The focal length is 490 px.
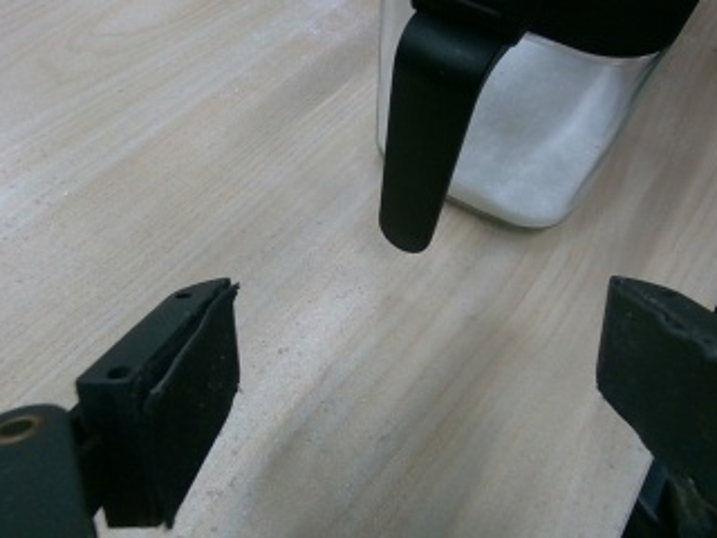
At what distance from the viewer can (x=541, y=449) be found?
0.409ft

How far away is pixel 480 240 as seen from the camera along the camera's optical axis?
158mm

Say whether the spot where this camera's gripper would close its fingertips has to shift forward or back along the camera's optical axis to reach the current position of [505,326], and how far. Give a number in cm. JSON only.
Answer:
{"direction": "forward", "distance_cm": 3.0}

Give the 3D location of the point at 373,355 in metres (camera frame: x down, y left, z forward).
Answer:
(0.024, -0.004, 0.138)

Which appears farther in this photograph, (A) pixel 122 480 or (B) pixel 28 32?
(B) pixel 28 32

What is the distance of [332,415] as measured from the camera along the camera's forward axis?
0.130 metres

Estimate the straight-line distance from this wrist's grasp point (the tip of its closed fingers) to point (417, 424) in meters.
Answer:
0.037

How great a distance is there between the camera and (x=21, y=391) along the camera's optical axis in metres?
0.134

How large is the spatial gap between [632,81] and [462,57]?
0.170 ft

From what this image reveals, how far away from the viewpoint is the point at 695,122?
187mm

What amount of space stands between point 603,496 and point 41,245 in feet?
0.588

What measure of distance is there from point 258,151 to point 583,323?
4.92 inches

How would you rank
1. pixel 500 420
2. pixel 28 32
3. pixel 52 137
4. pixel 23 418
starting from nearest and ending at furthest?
pixel 23 418, pixel 500 420, pixel 52 137, pixel 28 32

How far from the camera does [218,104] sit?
19.2cm

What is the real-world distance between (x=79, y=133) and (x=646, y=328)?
0.194 meters

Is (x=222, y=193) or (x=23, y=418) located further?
(x=222, y=193)

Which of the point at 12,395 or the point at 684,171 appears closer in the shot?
the point at 12,395

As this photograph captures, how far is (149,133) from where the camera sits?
0.604 feet

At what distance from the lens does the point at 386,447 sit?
0.125m

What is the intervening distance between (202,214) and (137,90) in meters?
0.071

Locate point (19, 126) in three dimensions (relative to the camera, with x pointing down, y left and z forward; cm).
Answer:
(-5.3, 12.6, 18.6)

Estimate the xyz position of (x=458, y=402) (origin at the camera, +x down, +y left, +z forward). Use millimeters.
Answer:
(36, -27, 131)

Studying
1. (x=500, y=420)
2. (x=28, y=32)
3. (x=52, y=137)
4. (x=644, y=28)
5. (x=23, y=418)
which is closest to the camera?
(x=23, y=418)

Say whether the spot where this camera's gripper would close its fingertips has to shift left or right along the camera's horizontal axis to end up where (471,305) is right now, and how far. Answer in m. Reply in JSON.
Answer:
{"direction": "right", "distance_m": 0.019}

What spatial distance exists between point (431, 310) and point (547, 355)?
0.036 m

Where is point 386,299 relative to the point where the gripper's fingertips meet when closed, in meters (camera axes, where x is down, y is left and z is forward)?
(0.002, 0.006, 0.035)

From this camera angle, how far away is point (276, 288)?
0.492 feet
